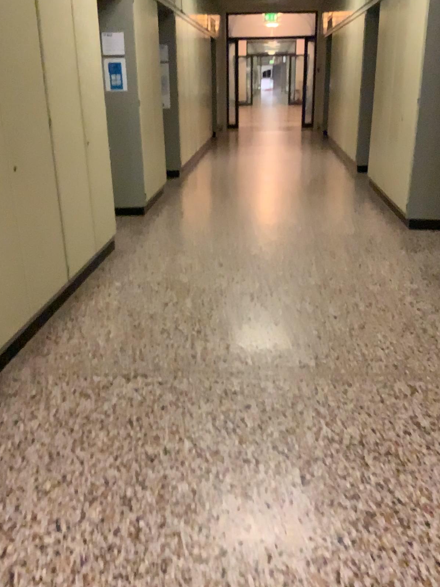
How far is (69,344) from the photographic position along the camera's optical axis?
10.9ft

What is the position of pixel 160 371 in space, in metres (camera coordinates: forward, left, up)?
(3.01, 0.31, -0.40)

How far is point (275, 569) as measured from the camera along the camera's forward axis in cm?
177

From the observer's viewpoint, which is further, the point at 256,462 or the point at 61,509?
the point at 256,462

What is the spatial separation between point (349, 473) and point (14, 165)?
2.16m

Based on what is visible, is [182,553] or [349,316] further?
[349,316]

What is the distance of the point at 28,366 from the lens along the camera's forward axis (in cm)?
305

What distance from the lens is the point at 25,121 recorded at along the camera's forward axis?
3.12 metres

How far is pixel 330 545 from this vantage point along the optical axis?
1861 mm

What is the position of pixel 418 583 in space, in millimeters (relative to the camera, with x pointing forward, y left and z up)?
(1707, -580, -846)

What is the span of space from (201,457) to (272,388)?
643 mm

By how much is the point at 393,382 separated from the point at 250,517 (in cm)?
118

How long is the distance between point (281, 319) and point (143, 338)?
860mm

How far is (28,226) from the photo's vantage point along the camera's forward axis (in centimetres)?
317

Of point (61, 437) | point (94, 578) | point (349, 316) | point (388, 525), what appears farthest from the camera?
point (349, 316)

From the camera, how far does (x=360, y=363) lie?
3052mm

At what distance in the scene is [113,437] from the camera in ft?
8.01

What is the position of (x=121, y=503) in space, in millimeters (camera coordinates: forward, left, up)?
(2060, 345, -738)

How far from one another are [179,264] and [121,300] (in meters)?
0.84

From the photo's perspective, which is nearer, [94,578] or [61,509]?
[94,578]

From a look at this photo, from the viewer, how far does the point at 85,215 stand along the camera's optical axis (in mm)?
4175

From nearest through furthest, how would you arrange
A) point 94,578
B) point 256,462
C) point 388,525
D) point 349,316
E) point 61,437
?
point 94,578, point 388,525, point 256,462, point 61,437, point 349,316

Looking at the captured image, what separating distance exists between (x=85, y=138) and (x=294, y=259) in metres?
1.85
